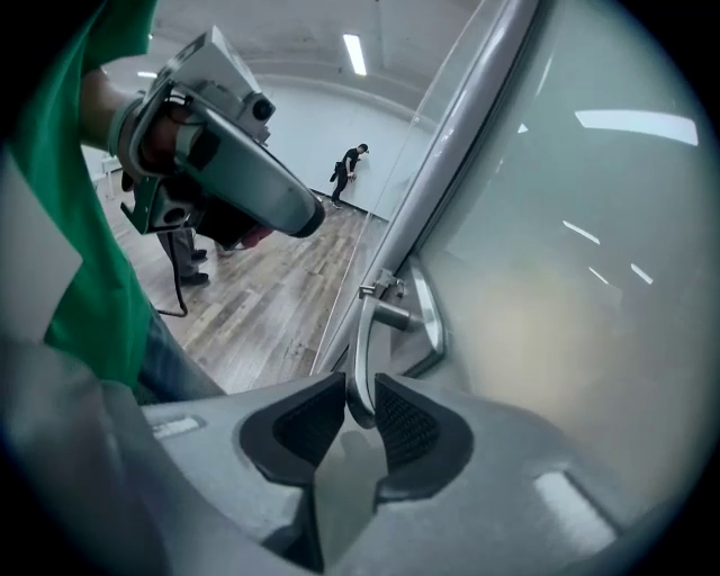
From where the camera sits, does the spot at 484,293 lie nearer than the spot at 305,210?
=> No
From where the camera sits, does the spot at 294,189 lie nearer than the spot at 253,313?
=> Yes
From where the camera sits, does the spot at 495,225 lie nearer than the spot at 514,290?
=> No
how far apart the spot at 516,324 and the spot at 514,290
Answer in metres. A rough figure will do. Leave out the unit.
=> 0.02
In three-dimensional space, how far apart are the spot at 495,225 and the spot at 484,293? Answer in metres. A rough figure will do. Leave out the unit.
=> 0.06
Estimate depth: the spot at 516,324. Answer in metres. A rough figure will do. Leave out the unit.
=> 0.08
